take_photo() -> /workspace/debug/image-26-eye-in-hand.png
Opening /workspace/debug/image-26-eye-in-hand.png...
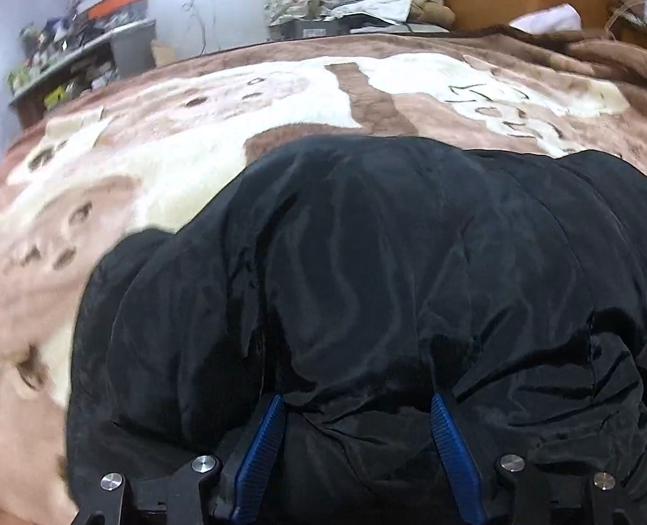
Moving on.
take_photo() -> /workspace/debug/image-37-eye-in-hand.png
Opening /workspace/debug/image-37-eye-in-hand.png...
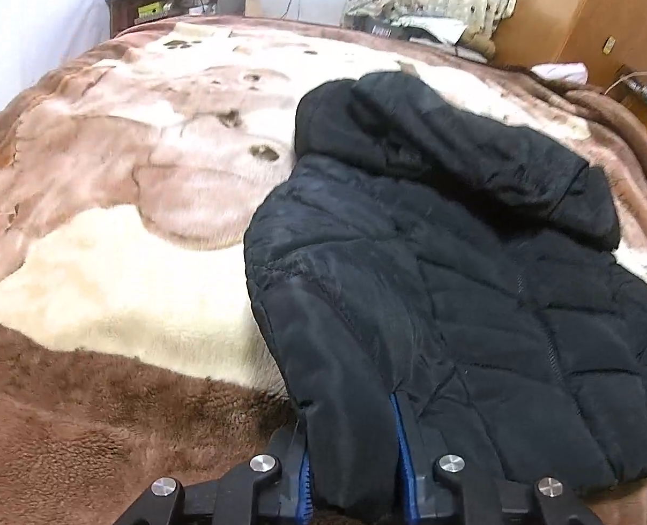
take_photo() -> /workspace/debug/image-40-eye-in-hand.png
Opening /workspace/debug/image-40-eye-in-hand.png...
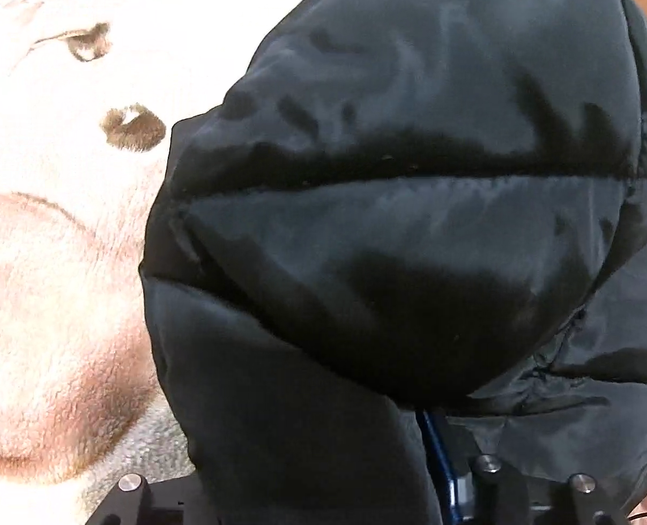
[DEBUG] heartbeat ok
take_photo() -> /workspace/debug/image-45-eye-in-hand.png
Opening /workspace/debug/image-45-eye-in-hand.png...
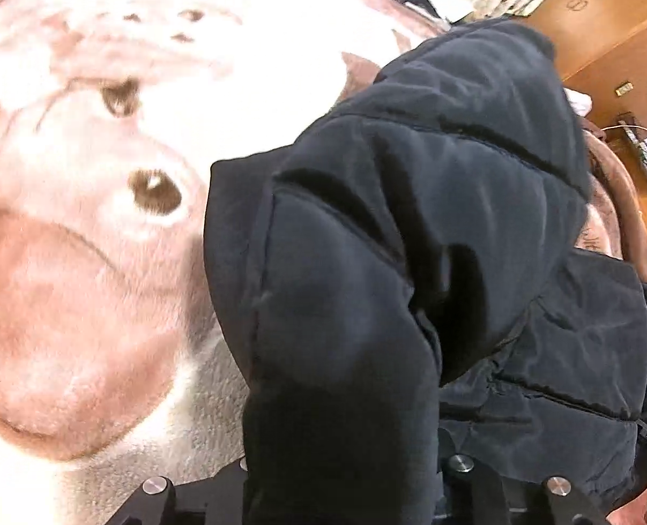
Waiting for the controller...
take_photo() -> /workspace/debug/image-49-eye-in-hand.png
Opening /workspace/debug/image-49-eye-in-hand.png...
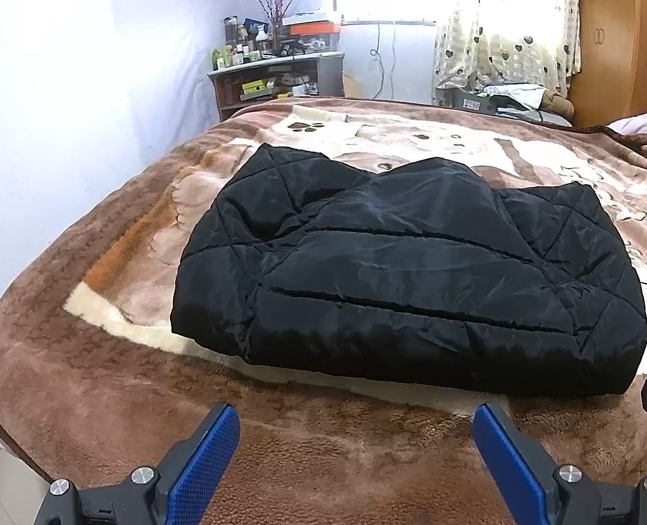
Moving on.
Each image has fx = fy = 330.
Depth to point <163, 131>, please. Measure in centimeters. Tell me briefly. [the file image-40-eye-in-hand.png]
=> Somewhere near 14.8 cm.
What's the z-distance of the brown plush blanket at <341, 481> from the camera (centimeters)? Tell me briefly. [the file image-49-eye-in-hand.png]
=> Maybe 21.9 cm.
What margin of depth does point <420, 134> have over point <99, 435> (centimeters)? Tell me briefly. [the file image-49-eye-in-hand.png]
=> Depth difference is 66.0 cm.
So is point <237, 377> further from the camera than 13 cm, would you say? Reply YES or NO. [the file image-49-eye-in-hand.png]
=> YES
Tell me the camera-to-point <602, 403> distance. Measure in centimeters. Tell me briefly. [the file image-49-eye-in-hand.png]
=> Estimated at 23.3 cm.
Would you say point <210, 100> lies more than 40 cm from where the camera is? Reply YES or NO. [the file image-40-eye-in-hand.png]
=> NO
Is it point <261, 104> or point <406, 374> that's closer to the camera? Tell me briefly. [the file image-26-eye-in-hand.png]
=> Should be point <406, 374>.
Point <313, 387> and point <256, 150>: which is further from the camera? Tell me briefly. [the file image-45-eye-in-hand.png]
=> Point <256, 150> is the farther one.
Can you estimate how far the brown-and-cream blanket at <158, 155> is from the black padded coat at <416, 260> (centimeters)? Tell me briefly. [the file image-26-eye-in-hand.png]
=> Roughly 36.9 cm in a straight line.
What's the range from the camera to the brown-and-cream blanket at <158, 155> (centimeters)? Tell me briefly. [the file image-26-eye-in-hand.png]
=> Close to 35.9 cm.
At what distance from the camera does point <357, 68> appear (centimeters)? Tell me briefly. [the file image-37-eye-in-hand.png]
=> Point <357, 68> sits about 69.1 cm away.
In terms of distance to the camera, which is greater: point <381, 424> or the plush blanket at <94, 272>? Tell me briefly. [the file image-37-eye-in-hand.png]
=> The plush blanket at <94, 272> sits farther back.
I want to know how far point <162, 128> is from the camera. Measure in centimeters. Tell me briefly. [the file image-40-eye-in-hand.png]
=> Roughly 14.9 cm from the viewpoint.
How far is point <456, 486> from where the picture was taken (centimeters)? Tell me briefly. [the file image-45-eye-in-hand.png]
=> Its depth is about 6.4 cm.
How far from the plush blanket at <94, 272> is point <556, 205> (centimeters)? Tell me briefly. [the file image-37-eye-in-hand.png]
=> Straight line: 52.0 cm.
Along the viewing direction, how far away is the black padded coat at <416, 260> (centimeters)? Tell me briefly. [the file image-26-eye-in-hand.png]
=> 11.0 cm or so.
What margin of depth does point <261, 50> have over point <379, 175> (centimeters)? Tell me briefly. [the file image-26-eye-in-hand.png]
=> 58.5 cm more distance.
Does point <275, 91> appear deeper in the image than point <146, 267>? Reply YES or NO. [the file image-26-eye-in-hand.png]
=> YES
